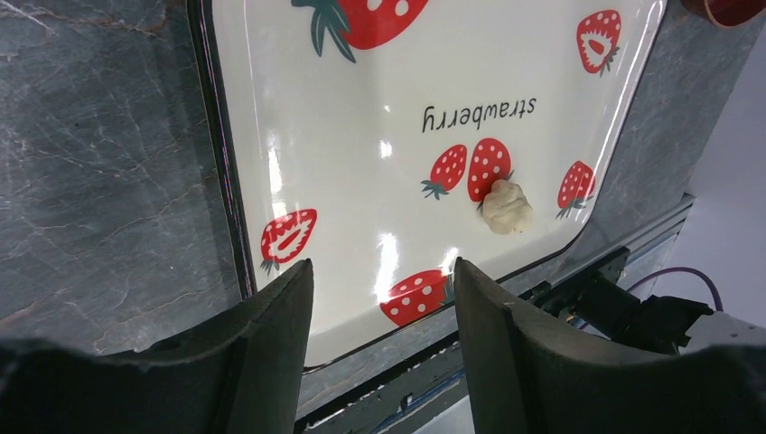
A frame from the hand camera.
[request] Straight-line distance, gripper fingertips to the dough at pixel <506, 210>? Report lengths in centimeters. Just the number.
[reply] 17.3
